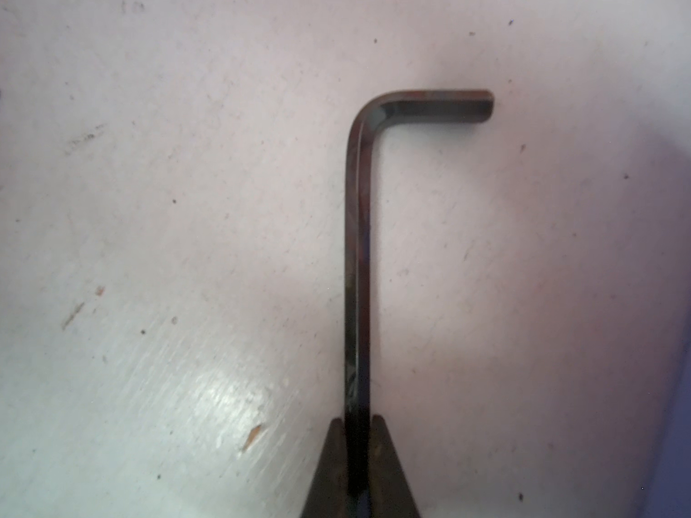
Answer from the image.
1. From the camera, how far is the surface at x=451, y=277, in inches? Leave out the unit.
3.9
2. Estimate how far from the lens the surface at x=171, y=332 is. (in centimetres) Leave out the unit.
10.0
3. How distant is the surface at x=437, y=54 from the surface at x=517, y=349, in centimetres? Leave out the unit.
9.6
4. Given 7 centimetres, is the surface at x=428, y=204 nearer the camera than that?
no
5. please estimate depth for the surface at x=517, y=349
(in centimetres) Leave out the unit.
9.8
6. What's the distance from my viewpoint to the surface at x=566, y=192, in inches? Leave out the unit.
3.9
